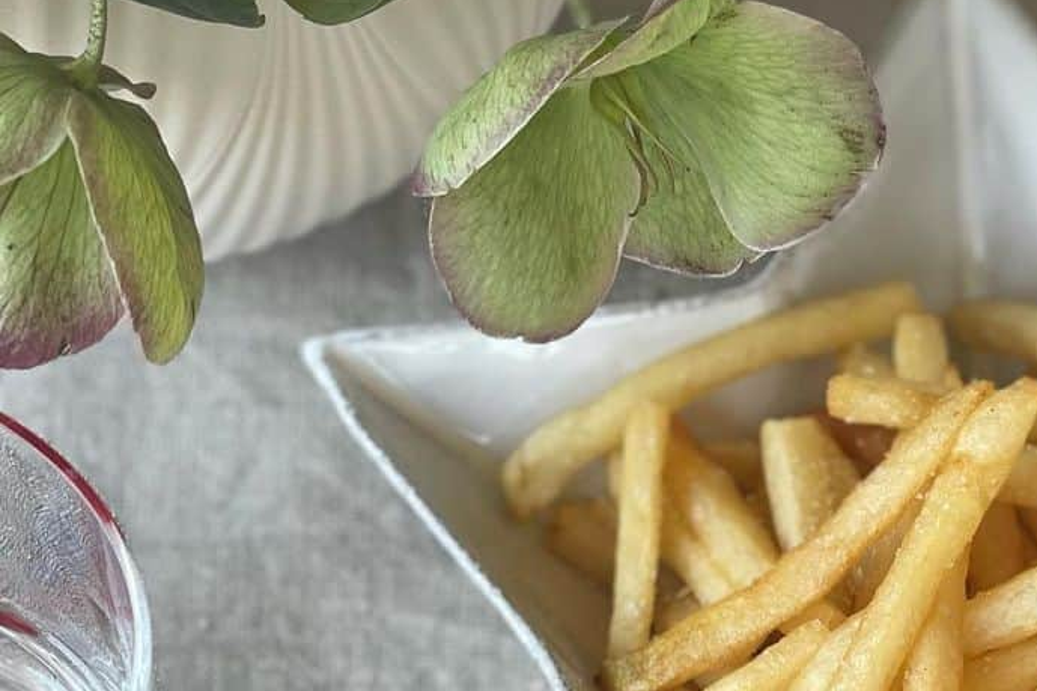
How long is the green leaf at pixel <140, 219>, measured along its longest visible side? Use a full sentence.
End to end, the green leaf at pixel <140, 219> spans about 3.5 centimeters.
